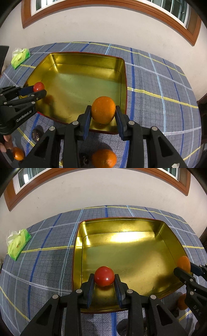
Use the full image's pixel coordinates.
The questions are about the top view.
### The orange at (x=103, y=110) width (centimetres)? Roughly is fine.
3 cm

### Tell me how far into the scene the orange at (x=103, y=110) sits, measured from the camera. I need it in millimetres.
99 mm

